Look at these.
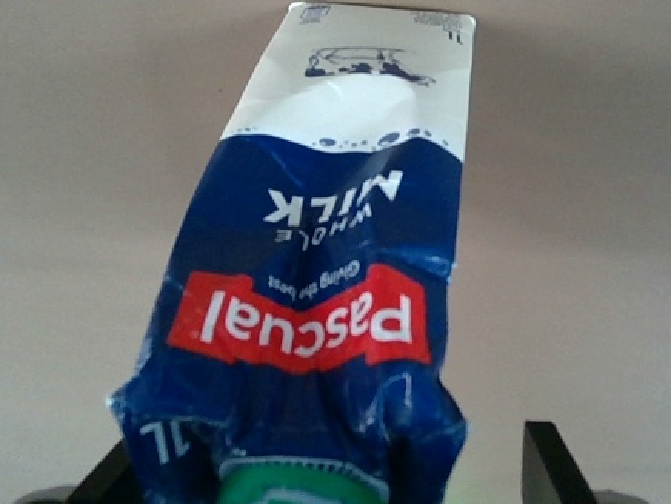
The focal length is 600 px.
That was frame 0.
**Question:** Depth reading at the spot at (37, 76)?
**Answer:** Roughly 11.0 inches from the viewpoint.

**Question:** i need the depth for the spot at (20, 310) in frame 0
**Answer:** 15.8 inches or so.

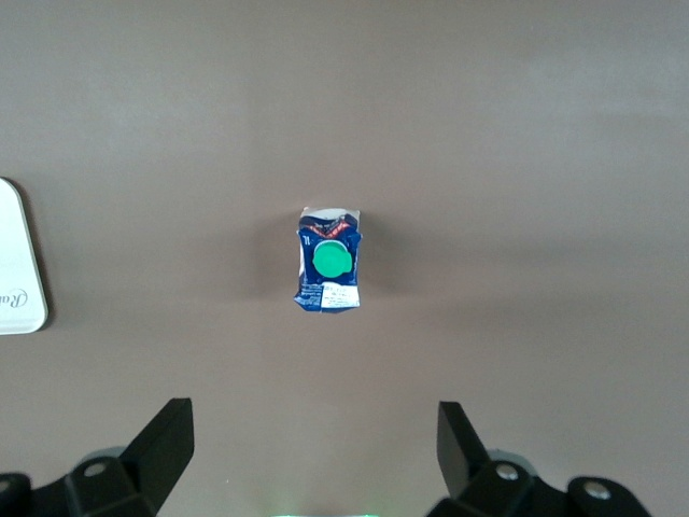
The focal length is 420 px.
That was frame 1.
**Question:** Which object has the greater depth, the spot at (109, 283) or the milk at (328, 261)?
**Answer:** Looks like the spot at (109, 283).

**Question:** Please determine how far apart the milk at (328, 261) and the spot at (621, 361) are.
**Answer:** It comes to 20.1 inches.

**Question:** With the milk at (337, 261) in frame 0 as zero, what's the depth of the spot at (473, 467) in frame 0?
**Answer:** Estimated 13.0 inches.

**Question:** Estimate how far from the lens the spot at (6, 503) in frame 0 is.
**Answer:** About 23.9 inches.

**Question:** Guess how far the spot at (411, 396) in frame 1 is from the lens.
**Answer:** Roughly 24.7 inches from the viewpoint.

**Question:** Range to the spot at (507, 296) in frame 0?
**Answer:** Approximately 12.9 inches.

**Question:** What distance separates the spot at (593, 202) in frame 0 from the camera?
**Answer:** Approximately 10.9 inches.

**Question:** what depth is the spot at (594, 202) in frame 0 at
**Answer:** That's 10.9 inches.

